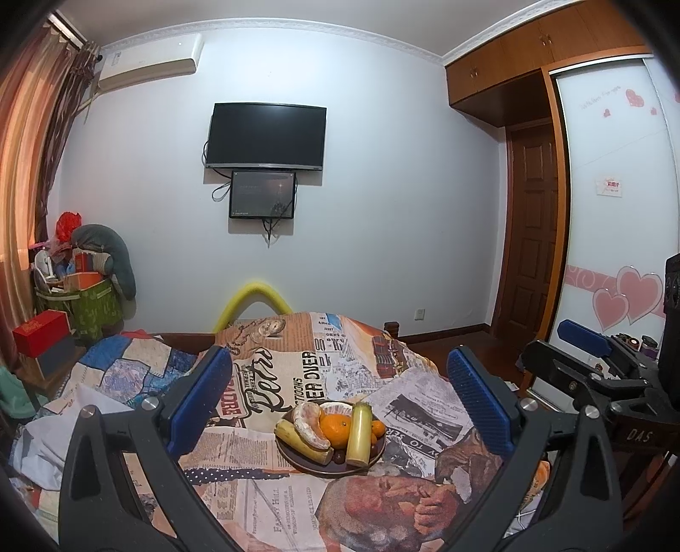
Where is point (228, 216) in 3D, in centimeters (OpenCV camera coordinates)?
(-69.7, -35.8, 148.8)

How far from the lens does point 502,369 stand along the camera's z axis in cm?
161.3

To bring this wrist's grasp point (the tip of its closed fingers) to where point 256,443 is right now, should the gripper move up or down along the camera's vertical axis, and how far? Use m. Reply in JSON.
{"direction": "down", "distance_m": 0.259}

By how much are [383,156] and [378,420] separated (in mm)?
1696

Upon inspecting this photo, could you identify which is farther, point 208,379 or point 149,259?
point 149,259

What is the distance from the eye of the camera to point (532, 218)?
175.5 centimetres

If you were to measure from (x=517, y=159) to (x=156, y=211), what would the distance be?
9.529 feet

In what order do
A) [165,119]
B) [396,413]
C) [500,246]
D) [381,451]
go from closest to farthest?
1. [381,451]
2. [396,413]
3. [165,119]
4. [500,246]

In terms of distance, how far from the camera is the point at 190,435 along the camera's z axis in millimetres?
64

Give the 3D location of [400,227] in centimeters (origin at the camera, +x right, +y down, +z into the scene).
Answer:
(42.6, -33.7, 183.7)

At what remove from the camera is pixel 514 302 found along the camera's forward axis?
6.451ft

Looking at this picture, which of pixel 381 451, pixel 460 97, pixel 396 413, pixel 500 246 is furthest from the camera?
pixel 500 246

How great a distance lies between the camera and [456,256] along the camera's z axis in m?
2.05

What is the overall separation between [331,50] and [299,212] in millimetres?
1295

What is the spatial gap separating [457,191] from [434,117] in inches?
25.38

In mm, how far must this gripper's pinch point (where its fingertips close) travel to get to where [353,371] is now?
574

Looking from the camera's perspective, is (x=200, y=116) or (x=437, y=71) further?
(x=437, y=71)

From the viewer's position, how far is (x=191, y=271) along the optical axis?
1.48 metres

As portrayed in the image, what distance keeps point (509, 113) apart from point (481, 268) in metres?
1.45

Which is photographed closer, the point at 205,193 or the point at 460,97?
the point at 205,193

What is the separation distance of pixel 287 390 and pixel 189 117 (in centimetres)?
170.4

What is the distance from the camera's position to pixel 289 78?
1390mm

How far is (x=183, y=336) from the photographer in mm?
948

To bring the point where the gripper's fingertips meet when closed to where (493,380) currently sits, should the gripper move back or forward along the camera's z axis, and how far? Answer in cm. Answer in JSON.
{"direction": "back", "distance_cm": 4.8}

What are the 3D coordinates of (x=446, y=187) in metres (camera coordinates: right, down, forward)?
(0.846, -0.693, 1.892)

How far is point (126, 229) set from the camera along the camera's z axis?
1273mm

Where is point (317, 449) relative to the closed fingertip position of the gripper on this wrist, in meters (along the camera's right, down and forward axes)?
(-0.037, 0.240, 0.211)
